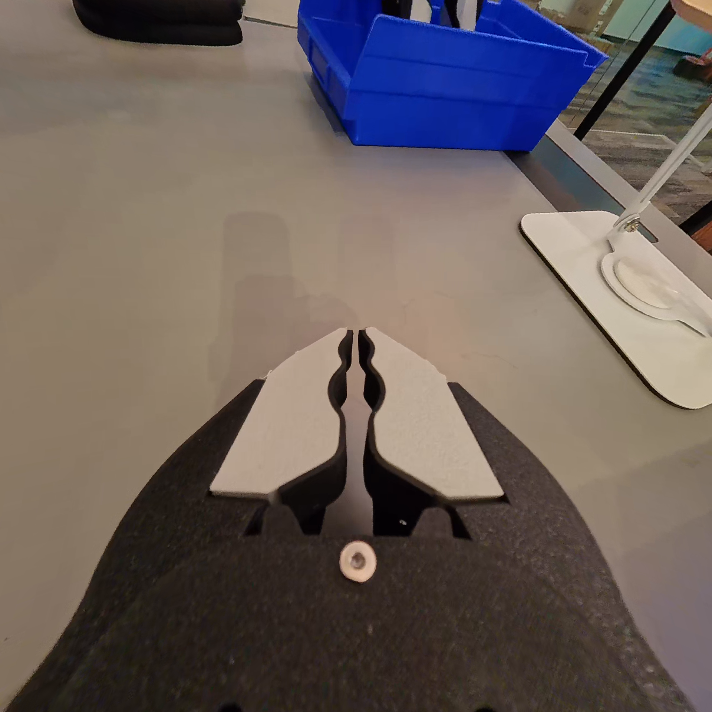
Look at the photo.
How far back from the lens is the surface at column 658, row 85 in cm? Answer: about 377.0 centimetres
which of the surface at column 487, row 431 and the surface at column 420, row 114 does the camera see from farther away Answer: the surface at column 420, row 114
Where along the depth axis is the surface at column 20, row 396, counting from the camera in cm? Answer: about 14.7 centimetres
distance from the surface at column 20, row 396 to the surface at column 487, row 431 in cm? Answer: about 21.2 centimetres
How far apart are the surface at column 658, row 85 and the surface at column 318, row 573 in real space, point to point in cm? Answer: about 635.0 centimetres
The surface at column 318, row 573 further away than the surface at column 177, row 99? Answer: no
